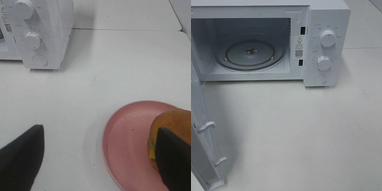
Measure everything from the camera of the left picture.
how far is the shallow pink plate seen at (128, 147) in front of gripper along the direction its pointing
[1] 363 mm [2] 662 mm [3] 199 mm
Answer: 3
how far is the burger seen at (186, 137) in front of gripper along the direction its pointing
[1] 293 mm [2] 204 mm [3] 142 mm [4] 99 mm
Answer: 3
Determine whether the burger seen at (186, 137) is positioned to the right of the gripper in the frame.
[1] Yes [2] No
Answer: 1
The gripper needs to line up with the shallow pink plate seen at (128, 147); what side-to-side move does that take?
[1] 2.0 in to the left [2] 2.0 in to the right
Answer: 2
